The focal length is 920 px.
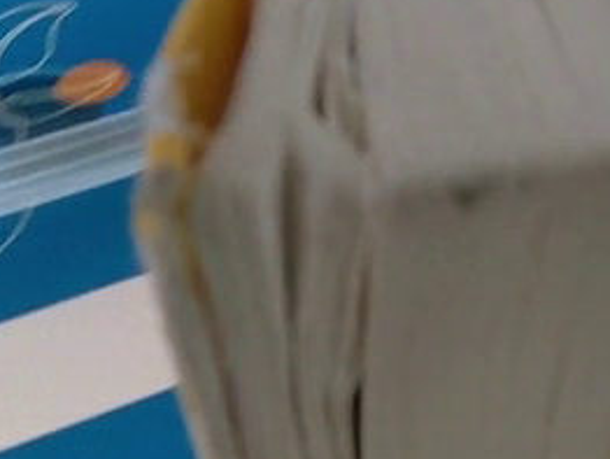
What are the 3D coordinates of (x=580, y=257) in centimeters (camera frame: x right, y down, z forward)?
(1.3, 0.1, 4.2)

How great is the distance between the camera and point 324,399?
0.045 metres

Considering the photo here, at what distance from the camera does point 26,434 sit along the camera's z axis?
0.790m

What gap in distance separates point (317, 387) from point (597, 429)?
14 millimetres

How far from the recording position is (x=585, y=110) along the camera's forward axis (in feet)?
0.141

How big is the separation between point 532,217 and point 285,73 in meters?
0.015

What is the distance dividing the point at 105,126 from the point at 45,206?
91 mm

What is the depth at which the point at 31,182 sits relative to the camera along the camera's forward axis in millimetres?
861

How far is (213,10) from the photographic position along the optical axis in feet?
0.172

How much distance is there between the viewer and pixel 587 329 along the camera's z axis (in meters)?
0.043

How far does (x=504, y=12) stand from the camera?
4.8cm

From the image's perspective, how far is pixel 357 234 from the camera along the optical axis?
0.042 metres

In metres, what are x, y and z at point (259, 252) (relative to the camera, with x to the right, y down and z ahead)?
(-0.002, 0.001, 0.043)

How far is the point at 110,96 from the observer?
823 millimetres

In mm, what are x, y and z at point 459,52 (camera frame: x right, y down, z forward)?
(8, -9, 47)
